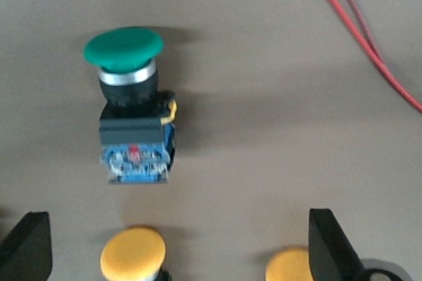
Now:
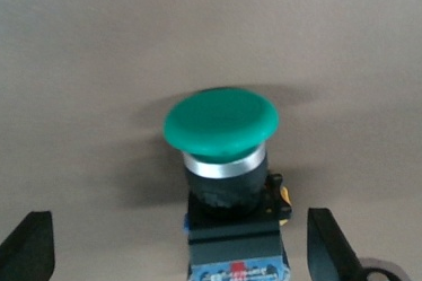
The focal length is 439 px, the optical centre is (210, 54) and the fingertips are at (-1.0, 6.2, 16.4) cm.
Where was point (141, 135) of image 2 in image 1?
[75, 58]
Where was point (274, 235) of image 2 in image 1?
[158, 128]
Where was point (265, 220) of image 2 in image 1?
[152, 117]
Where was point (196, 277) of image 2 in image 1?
[105, 154]
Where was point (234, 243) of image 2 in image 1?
[130, 132]
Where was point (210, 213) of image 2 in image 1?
[115, 111]
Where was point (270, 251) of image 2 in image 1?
[155, 139]
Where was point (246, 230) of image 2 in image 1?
[138, 123]
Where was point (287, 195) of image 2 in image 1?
[174, 107]
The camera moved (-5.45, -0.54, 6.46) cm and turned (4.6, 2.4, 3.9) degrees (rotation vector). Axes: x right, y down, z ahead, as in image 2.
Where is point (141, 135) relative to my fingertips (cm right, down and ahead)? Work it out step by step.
Match in image 1: (75, 58)
Lens distortion: small
With the camera's turn undone = (75, 58) rotated by (-4.6, -2.4, -3.9) degrees = (56, 104)
Parallax in x = 56 − 141 = -85 px
Pixels from centre = 56 − 210 = -154 px
Depth = (focal length × move right − pixels from centre × move ahead) / parallax = (439 × (-5.45) − (-154) × 6.46) / (-85) = (-2392.55 − (-994.84)) / (-85) = -1397.71 / (-85) = 16.4 cm
Right of the camera = (x − centre x) × depth / focal length = (141 − 210) × 16.4 / 439 = -2.6 cm
Down from the camera = (y − centre y) × depth / focal length = (135 − 54) × 16.4 / 439 = 3.0 cm
From the fingertips = (right, down, depth) − fingertips = (-2.6, 3.0, 16.4) − (-1.0, 6.2, 16.4) = (-1.6, -3.2, 0.0) cm
Would closing now pinch that exact spot? no
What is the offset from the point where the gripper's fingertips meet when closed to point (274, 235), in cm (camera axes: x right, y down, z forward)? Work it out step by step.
Match in image 1: (158, 128)
Lens distortion: small
With the camera's turn undone = (158, 128) rotated by (-4.6, -2.4, -3.9) degrees = (145, 169)
Parallax in x = 145 − 274 = -129 px
Pixels from centre = 145 − 210 = -65 px
Depth = (focal length × move right − pixels from centre × move ahead) / parallax = (439 × (-5.45) − (-65) × 6.46) / (-129) = (-2392.55 − (-419.9)) / (-129) = -1972.65 / (-129) = 15.3 cm
Right of the camera = (x − centre x) × depth / focal length = (274 − 210) × 15.3 / 439 = 2.2 cm
Down from the camera = (y − centre y) × depth / focal length = (235 − 54) × 15.3 / 439 = 6.3 cm
From the fingertips = (right, down, depth) − fingertips = (2.2, 6.3, 15.3) − (-1.0, 6.2, 16.4) = (3.2, 0.1, -1.1) cm
Would closing now pinch that exact spot? maybe
